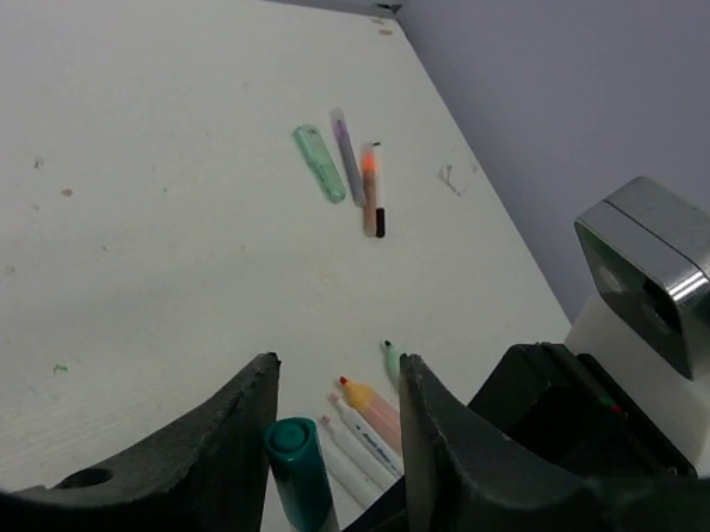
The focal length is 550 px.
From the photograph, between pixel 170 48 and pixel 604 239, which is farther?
pixel 170 48

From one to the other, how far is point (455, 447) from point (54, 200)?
376 mm

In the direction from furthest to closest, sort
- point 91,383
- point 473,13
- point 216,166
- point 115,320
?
point 473,13, point 216,166, point 115,320, point 91,383

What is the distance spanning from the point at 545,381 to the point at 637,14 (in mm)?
643

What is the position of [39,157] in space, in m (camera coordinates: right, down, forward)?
(-0.219, -0.075, 0.387)

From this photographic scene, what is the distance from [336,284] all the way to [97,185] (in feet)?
0.687

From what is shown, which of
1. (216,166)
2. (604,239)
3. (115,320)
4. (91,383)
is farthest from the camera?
(216,166)

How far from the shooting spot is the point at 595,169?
70.4cm

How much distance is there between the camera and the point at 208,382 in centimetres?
38.8

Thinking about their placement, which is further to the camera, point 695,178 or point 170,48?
point 695,178

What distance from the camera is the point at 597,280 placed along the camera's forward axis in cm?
15.9

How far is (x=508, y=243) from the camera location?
0.711 meters

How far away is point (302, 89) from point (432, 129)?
8.08 inches

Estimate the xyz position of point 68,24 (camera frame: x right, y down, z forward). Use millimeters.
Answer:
(-232, -196, 450)

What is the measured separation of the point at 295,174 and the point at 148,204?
154 mm

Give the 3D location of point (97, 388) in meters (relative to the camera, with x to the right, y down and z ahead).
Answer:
(-0.160, 0.076, 0.343)

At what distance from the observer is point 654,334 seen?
0.143 m

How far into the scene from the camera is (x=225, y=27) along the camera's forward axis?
22.16 inches

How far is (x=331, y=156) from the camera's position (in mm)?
576

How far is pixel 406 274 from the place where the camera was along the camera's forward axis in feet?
1.844

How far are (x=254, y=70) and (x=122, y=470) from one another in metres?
0.541

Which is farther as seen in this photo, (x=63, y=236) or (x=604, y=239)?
(x=63, y=236)

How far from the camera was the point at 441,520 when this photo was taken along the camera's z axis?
0.074 metres
